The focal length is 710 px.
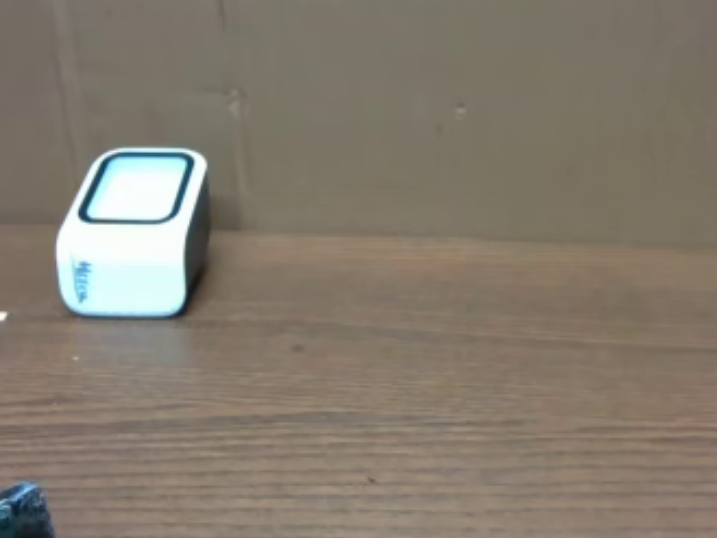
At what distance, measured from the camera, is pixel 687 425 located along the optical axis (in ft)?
1.296

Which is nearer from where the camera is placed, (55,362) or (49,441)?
(49,441)

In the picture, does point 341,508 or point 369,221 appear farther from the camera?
point 369,221

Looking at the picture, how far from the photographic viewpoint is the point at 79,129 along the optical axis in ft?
2.085

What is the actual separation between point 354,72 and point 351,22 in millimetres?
40

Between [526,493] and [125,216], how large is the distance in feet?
1.084

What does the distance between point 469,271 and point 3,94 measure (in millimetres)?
434

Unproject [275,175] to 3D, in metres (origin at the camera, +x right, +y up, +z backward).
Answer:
(-0.073, 0.084, -0.634)

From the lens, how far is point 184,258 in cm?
49.7

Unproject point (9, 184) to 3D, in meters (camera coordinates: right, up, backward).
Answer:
(-0.322, 0.079, -0.666)

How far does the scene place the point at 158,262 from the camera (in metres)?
0.492

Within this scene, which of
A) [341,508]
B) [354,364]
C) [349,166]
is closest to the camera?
[341,508]

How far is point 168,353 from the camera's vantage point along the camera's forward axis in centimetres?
46.8

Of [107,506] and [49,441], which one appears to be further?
[49,441]

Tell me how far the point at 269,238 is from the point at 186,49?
0.174 metres

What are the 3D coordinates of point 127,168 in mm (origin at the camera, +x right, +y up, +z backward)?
(-176, 77, -547)

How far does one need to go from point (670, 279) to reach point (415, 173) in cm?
23.0

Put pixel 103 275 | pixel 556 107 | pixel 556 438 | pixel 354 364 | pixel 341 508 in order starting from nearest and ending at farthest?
pixel 341 508 < pixel 556 438 < pixel 354 364 < pixel 103 275 < pixel 556 107

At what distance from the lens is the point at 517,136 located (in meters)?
0.595

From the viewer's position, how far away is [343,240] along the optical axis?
63.3 cm

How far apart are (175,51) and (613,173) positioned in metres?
0.385

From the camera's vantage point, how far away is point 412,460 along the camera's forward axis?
1.222ft

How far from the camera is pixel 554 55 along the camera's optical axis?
563 mm
